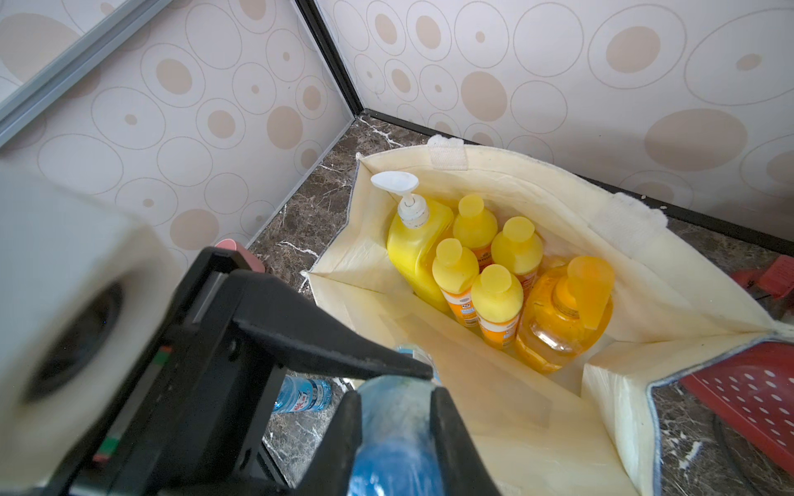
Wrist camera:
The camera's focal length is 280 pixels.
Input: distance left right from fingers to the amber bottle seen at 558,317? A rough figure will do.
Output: Just about 16 centimeters to the right.
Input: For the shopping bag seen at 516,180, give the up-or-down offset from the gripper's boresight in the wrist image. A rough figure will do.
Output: You need 2 centimeters up.
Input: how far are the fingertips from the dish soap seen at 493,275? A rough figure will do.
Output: The gap is 20 centimeters.
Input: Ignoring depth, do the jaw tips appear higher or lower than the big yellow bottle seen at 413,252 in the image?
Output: In the image, the jaw tips appear lower than the big yellow bottle seen at 413,252.
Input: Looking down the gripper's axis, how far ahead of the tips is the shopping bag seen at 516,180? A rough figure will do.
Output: Estimated 21 centimeters.
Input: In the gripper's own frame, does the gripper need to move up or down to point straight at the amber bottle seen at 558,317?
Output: For pointing at the amber bottle seen at 558,317, the required vertical shift in the gripper's own frame is down.
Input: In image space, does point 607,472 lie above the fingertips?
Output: No.
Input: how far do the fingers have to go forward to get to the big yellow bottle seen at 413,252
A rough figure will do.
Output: Roughly 25 centimeters ahead of the tips.
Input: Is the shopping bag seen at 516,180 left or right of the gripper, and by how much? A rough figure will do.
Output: From here, 12 centimeters to the right.
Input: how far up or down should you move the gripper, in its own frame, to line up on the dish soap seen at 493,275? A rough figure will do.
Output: In the gripper frame, the vertical correction needed to align with the dish soap seen at 493,275 is 5 centimeters down.
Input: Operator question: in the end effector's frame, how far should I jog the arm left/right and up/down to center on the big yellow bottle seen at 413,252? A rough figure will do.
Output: It's 2 centimeters to the right and 7 centimeters down in the gripper's frame.
